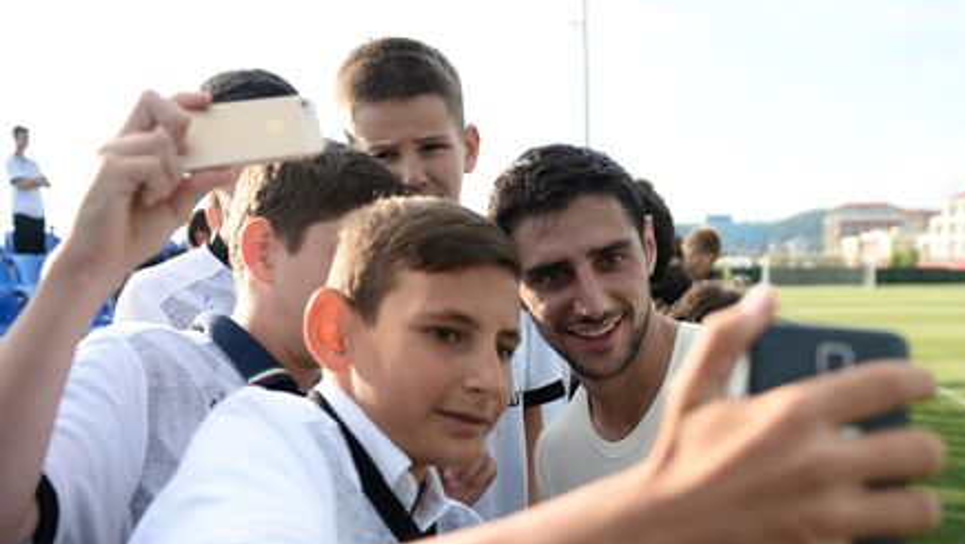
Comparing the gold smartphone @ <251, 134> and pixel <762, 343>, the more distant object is the gold smartphone @ <251, 134>.
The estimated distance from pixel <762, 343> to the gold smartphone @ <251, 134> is 51.1 centimeters.
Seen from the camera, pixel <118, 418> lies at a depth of 125.7 centimeters.
